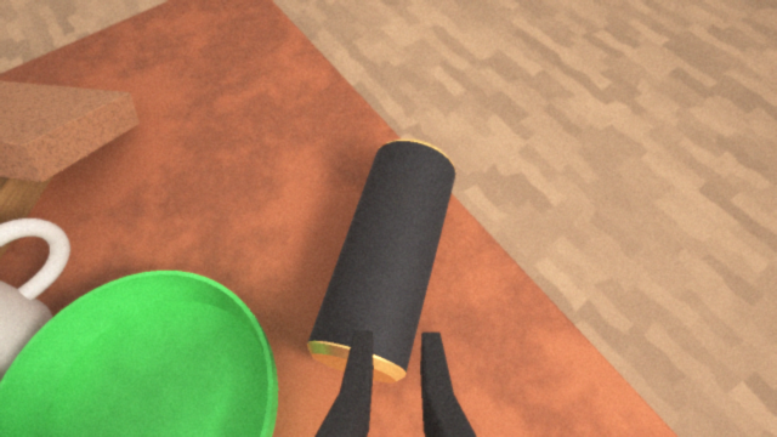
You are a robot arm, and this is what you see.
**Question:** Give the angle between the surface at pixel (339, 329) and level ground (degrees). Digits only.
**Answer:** 17

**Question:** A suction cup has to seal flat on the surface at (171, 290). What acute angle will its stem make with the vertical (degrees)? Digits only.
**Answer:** 73

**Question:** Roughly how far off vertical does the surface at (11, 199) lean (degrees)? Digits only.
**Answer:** 0

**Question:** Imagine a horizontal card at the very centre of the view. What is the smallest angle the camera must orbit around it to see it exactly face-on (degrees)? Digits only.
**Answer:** 29

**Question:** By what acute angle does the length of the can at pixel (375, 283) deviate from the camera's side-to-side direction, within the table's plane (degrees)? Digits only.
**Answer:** 74

